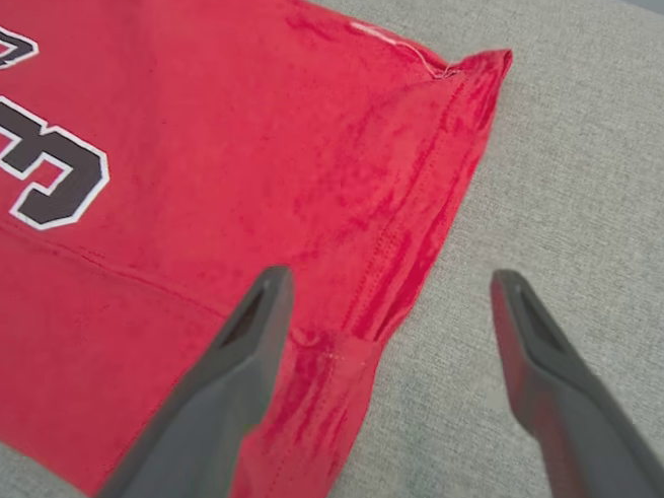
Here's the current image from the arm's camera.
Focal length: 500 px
[request] Which has the lower depth value, point 37,18 or point 349,306?
[reply] point 349,306
[request] how far apart the garment near 211,137 and point 349,306
In centimeters, please.
[reply] 10.6
[request] how much further back is point 371,48 compared to point 86,328
In centimeters, please.
[reply] 4.8
[request] What depth does the camera see the garment near 211,137 at, in centimeters?
[reply] 24.1
[request] From where this photo was taken, how far away is point 39,197, in centimeters?
[reply] 23.3
